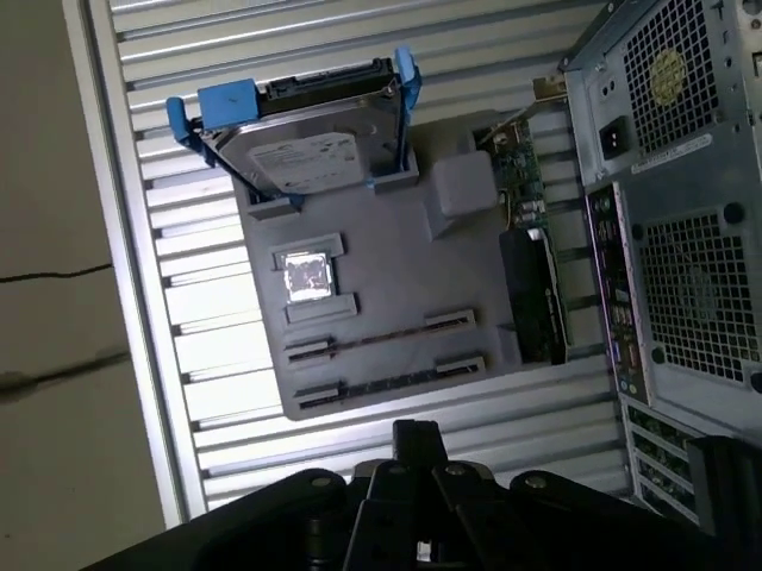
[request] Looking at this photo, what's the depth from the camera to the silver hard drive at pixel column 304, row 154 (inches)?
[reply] about 10.7 in
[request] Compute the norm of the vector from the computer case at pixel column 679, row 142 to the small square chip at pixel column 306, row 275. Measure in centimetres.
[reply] about 25.1 cm
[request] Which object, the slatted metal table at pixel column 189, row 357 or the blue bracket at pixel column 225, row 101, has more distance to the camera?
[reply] the slatted metal table
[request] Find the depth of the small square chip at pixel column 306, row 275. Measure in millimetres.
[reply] about 357 mm
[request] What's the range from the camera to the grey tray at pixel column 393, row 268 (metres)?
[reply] about 0.367 m
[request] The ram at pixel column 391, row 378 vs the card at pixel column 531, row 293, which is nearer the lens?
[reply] the card
